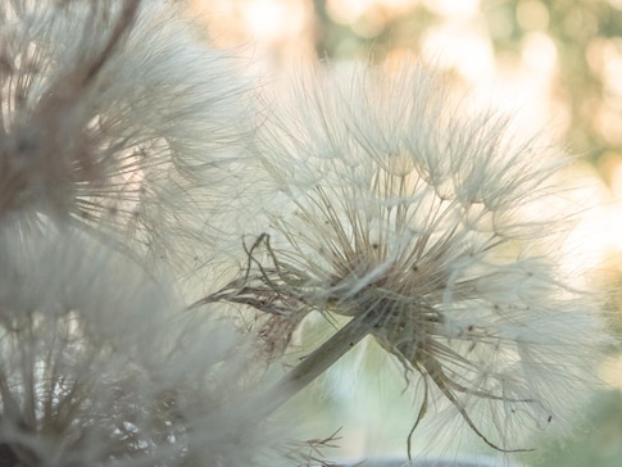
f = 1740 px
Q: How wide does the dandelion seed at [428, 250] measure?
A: about 7.5 centimetres
